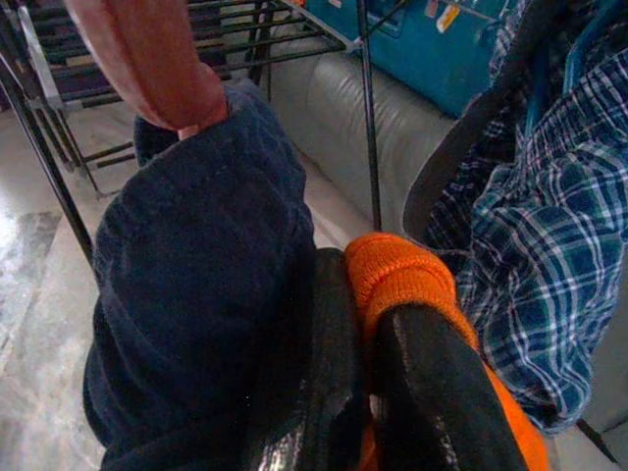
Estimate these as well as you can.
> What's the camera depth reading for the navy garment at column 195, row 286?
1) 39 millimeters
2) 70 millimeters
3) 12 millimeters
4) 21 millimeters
2
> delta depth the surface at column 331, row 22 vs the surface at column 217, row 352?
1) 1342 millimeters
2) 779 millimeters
2
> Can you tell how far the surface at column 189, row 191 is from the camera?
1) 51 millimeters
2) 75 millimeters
2
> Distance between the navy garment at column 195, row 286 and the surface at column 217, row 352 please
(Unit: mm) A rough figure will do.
13 millimeters
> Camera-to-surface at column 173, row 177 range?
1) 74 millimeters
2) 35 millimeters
1
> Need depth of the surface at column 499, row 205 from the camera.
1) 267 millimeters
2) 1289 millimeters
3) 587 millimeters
1
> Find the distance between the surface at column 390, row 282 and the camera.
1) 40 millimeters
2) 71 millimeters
2
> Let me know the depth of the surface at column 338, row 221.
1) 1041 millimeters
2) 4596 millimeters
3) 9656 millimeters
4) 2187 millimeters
1
